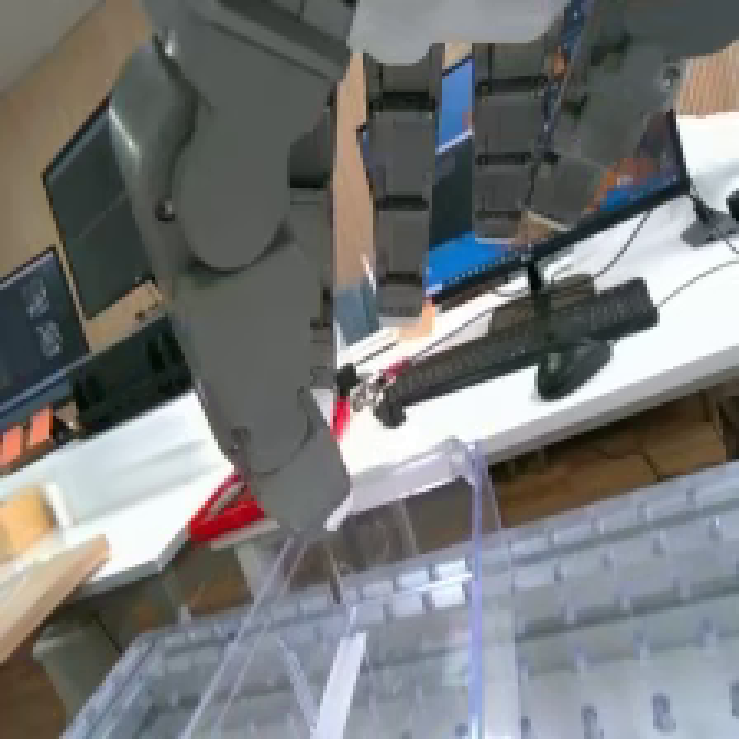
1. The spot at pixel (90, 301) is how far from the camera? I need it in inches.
~48.9 inches
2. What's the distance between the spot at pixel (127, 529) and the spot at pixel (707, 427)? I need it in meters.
~1.895 meters
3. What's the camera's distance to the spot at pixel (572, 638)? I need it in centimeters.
~20.6 centimeters
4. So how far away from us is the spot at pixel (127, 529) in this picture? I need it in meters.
~0.913 meters
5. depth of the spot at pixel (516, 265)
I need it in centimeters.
~88.0 centimeters
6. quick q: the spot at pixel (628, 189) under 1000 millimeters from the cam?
yes
